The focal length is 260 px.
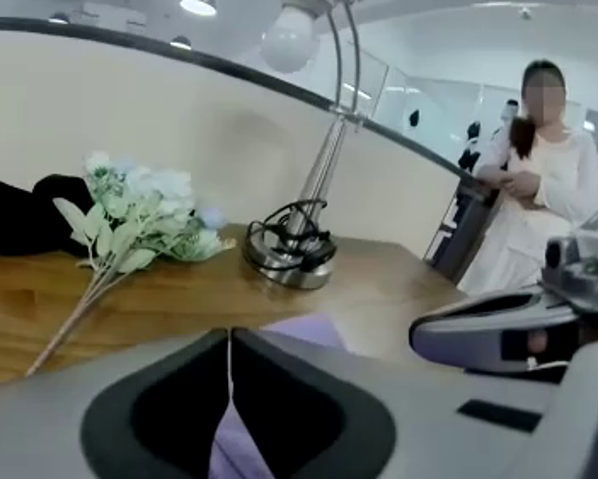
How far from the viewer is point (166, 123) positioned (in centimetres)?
32.8

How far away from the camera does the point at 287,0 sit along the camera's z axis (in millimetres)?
174

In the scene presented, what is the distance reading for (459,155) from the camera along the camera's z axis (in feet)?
10.033

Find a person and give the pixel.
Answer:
(540, 183)

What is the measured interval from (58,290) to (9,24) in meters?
0.398

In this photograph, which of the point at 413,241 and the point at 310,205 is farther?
the point at 413,241

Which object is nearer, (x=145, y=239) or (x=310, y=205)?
(x=145, y=239)

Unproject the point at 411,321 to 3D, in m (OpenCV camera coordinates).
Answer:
(0.183, 0.131, 0.418)

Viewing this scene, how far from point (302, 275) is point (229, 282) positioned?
0.342 ft

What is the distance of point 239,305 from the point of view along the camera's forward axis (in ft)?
0.963

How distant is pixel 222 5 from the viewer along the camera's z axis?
288.0 cm

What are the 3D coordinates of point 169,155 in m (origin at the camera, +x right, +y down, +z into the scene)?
(-0.201, -0.132, 0.355)

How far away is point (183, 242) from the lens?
0.285 metres

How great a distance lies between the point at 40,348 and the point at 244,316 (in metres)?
0.202

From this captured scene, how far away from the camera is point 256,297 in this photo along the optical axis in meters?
0.320

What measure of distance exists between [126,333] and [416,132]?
13.686 feet

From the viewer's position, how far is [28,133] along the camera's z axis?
21.8 centimetres

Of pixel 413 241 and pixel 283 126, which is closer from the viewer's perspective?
pixel 283 126
